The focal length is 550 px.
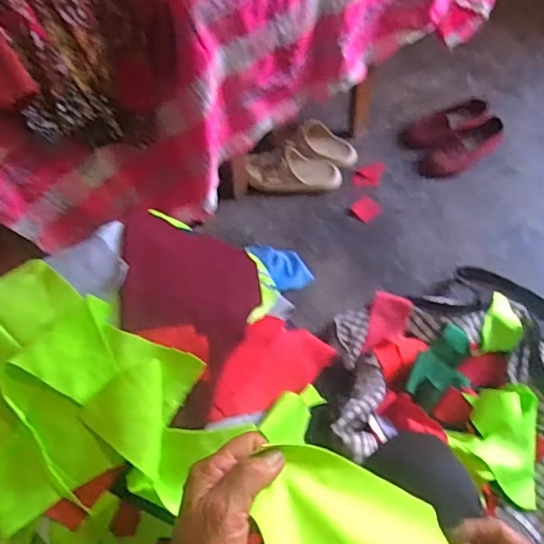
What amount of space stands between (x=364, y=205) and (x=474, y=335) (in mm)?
397

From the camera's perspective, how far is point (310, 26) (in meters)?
0.850

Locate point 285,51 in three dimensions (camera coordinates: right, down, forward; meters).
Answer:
(0.021, -0.347, 0.864)

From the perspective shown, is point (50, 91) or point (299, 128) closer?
point (50, 91)

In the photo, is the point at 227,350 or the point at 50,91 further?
the point at 50,91

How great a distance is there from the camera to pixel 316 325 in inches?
41.75

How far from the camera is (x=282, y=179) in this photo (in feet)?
4.046

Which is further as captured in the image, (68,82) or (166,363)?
(68,82)

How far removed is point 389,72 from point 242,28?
905 mm

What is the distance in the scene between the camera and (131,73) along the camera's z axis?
80.4 cm

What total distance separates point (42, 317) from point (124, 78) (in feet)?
1.513

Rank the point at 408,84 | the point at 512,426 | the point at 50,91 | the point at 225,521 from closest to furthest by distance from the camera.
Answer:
the point at 225,521 → the point at 50,91 → the point at 512,426 → the point at 408,84

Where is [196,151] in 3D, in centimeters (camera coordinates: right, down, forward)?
(-12.1, -19.4, 88.3)

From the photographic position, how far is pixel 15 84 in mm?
688

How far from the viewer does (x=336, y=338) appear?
3.219 feet

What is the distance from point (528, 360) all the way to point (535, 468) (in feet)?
0.582

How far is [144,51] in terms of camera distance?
781 mm

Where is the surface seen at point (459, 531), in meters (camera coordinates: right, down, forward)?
(0.144, 0.198, 0.420)

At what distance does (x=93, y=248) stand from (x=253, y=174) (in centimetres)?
74.0

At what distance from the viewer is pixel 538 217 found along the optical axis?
4.121 feet

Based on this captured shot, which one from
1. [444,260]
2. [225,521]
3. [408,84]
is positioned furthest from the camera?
[408,84]

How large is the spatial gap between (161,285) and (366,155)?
908 mm

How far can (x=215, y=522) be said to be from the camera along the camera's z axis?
316mm
